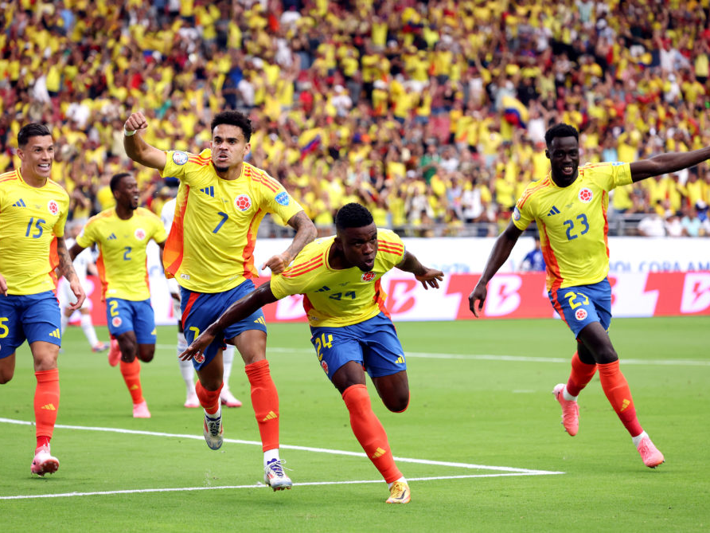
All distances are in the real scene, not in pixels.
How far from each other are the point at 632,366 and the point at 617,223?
2427 centimetres

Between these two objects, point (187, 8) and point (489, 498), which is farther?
point (187, 8)

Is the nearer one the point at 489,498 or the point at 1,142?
the point at 489,498

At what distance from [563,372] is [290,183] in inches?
916

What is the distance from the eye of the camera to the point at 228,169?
55.6 ft

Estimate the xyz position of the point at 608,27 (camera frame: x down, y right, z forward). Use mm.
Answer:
(-7739, 8216, 74125)

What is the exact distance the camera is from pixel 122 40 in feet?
195

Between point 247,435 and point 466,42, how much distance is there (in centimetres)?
4968

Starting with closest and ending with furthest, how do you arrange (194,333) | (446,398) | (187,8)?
(194,333) < (446,398) < (187,8)

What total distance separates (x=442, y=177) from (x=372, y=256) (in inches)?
1800

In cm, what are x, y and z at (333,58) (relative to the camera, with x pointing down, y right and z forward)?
(-595, -60, 6556)

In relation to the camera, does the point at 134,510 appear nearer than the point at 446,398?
Yes

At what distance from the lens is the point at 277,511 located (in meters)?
14.0

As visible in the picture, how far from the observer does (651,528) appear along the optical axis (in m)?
12.6

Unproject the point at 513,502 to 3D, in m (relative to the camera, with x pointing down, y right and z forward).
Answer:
(1.48, 1.00, 14.37)

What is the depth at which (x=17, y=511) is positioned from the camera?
548 inches

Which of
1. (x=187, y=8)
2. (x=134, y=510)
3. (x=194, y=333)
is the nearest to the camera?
(x=134, y=510)

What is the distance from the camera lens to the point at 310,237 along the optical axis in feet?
53.1

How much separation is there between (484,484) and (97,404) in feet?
37.7

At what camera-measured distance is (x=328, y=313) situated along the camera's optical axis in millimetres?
15734

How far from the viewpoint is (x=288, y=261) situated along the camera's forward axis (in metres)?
14.9

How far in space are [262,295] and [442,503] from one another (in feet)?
6.06

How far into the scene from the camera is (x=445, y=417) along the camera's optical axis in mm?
23844
